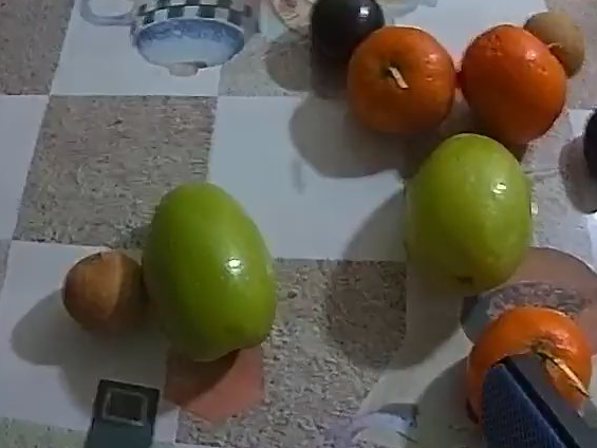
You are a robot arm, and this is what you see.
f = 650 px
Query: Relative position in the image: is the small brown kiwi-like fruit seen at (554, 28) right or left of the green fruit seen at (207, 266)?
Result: Right.
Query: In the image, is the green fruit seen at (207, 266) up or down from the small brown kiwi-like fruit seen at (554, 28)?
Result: Down.
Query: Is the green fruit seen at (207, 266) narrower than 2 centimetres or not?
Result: Nope.
